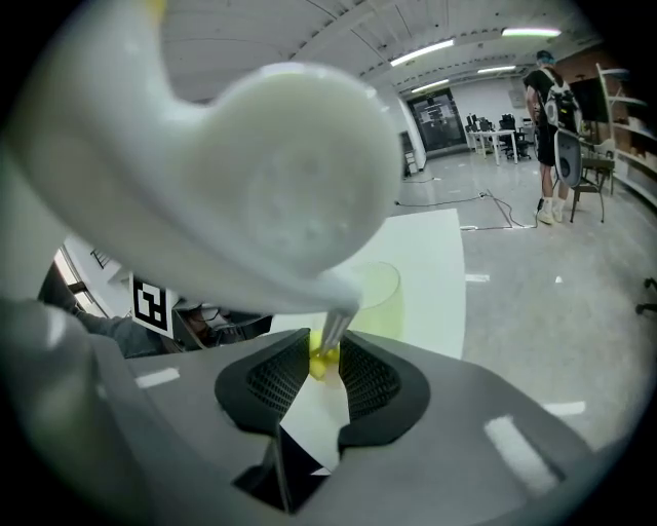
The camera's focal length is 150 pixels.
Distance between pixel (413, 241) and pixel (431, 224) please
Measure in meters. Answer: I get 0.091m.
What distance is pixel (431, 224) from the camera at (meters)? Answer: I'd say 0.388m.
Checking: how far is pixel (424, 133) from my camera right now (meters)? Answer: Somewhere near 4.101m.
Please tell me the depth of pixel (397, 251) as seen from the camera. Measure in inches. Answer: About 14.8in.
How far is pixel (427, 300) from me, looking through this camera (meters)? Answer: About 0.226m from the camera.
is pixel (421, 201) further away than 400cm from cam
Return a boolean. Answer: False
